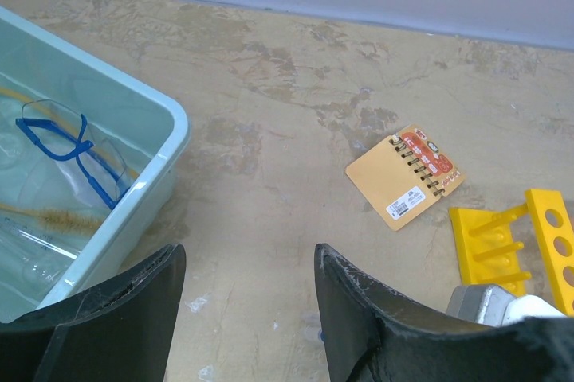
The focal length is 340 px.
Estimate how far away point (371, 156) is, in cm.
45.5
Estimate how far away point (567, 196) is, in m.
0.50
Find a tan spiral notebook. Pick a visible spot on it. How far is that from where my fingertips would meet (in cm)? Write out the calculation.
Where the fingertips would meet: at (248, 252), depth ≈ 14.8 cm
Tan spiral notebook: at (406, 174), depth ≈ 44.4 cm
Forward = object depth - fingertip depth = 44.4 - 14.8 = 29.6 cm
Right of the fingertips ≈ 18.9 cm
Down from the fingertips ≈ -5.0 cm
Total distance = √(forward² + right² + down²) = √(29.6² + 18.9² + (-5.0)²) = 35.5 cm
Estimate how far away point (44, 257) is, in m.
0.35
